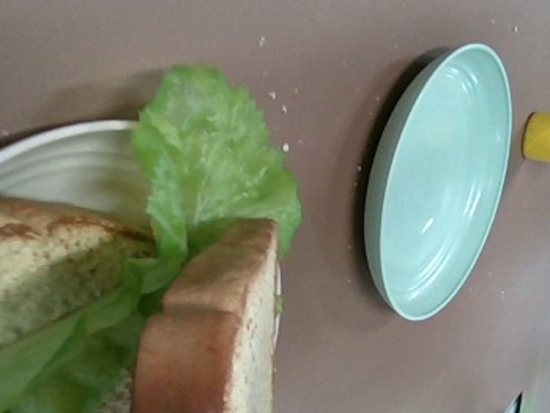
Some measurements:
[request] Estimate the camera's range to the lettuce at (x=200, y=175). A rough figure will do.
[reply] 23 centimetres
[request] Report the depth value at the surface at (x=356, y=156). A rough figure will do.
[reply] 40 centimetres
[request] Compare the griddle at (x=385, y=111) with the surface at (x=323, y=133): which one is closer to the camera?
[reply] I don't see the griddle anywhere in the frame.
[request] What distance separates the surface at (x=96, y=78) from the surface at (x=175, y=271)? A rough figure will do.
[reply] 9 centimetres
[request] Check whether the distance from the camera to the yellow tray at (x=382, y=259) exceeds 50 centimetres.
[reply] I can't see the yellow tray here.
